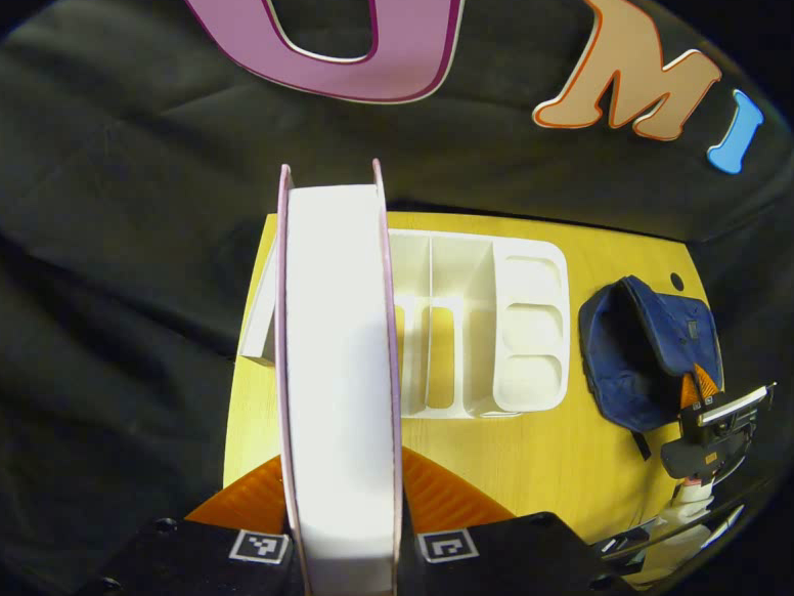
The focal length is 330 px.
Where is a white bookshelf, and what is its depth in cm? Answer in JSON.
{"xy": [487, 325], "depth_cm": 39.9}
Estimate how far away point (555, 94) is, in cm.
23.9
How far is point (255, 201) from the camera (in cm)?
56.2
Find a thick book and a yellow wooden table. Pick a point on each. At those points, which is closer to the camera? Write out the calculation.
Thick book: at (339, 366), depth ≈ 10.5 cm
Yellow wooden table: at (543, 458), depth ≈ 42.2 cm
Depths: 10.5 < 42.2
Closer: thick book
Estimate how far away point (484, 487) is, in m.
0.412
